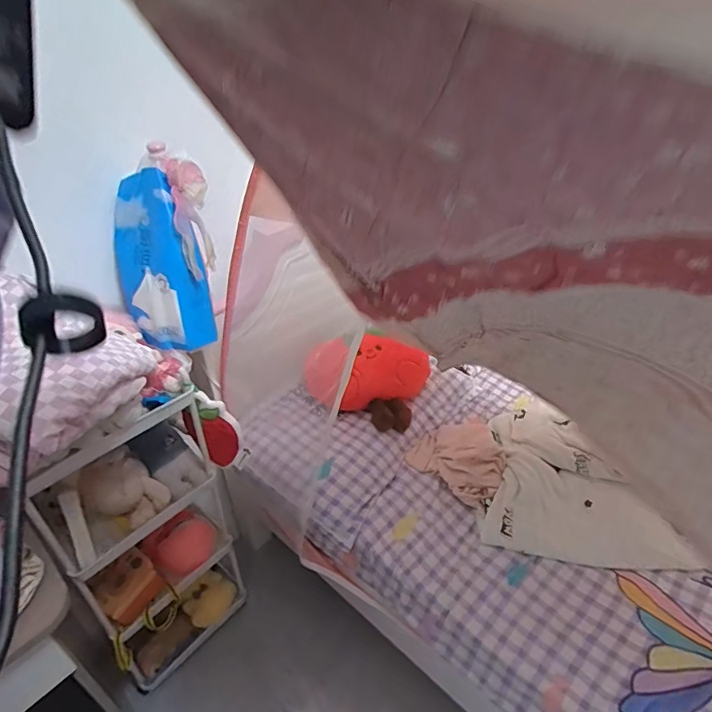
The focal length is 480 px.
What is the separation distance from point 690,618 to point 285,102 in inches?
45.36

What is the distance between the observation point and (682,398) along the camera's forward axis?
0.788 metres

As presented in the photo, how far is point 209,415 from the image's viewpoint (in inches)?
40.73

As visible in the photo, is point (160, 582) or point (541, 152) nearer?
point (541, 152)

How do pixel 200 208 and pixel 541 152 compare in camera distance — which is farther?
pixel 200 208

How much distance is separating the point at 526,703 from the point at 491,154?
98.5 centimetres

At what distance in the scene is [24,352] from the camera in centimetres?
69.2

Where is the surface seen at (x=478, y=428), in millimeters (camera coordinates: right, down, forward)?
(346, 206, 1349)

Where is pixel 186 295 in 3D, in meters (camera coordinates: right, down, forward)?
(-0.363, -0.129, 1.014)

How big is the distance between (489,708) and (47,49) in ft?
5.364

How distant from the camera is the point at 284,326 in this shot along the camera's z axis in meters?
1.361

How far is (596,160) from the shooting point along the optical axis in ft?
1.246

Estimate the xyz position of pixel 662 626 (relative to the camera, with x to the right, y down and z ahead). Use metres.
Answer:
(0.593, 0.524, 0.921)

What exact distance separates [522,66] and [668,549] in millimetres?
1106

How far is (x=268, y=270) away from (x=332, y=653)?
1102 mm

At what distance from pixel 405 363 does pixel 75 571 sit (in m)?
0.887

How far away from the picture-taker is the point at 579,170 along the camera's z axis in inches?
15.45

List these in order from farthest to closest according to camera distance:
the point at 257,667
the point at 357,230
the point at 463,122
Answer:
the point at 257,667 > the point at 357,230 > the point at 463,122

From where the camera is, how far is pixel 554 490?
44.28 inches

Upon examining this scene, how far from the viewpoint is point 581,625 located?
0.926 meters

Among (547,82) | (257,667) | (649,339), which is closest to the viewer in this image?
(547,82)

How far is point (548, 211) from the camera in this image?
46.6 centimetres
